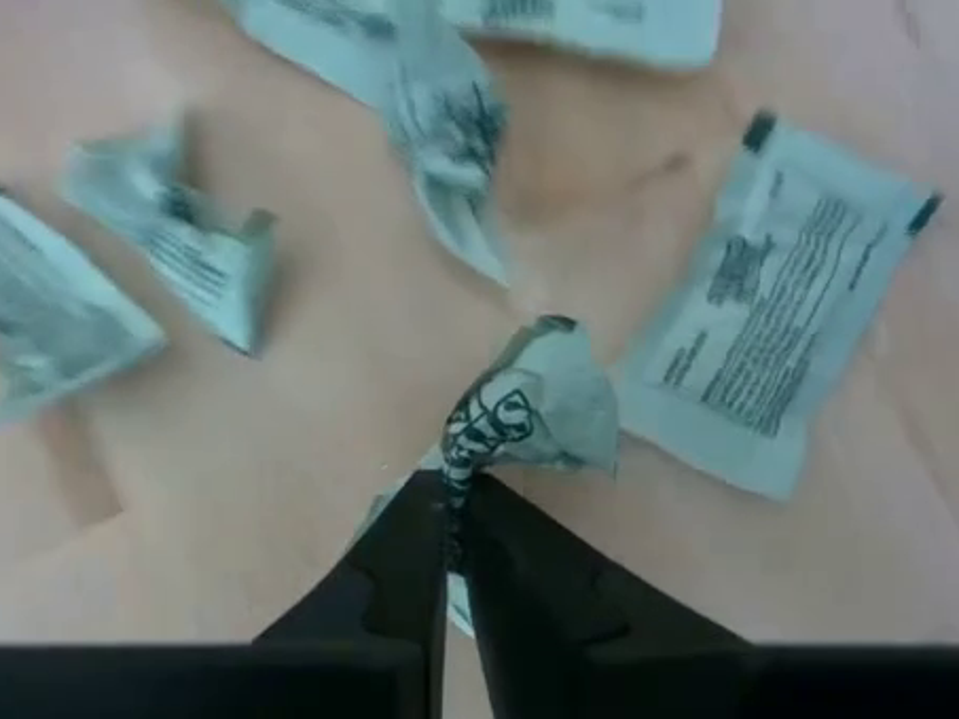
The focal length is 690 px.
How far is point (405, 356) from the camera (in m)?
0.121
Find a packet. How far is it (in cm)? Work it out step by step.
Location: (729, 373)
Edge pixels: (686, 462), (846, 152)
Apparent span = √((846 − 686)² + (462 − 152)²) = 349 px
Physical span ≈ 5.9 cm
Depth = focal length × physical span / apparent span = 690 × 5.9 / 349 = 11.7 cm
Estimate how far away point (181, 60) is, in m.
0.129
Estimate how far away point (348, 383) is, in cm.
12.2
